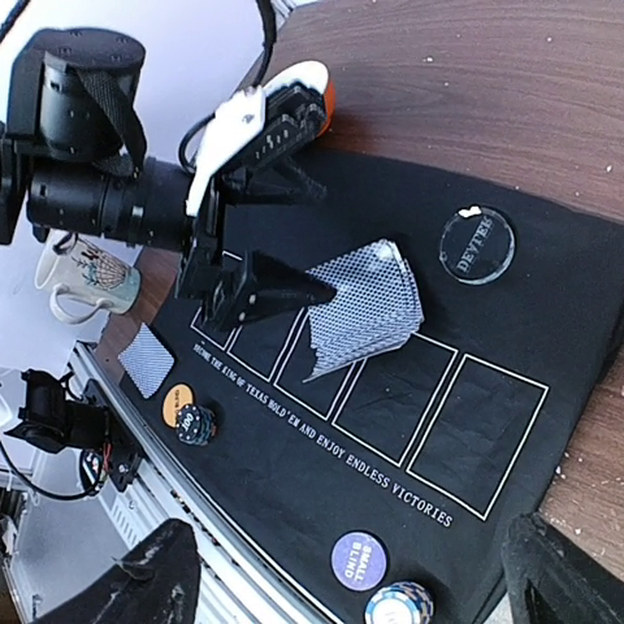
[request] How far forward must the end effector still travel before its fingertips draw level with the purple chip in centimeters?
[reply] 13.5 centimeters
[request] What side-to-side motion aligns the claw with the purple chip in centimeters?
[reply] 1.0 centimeters to the right
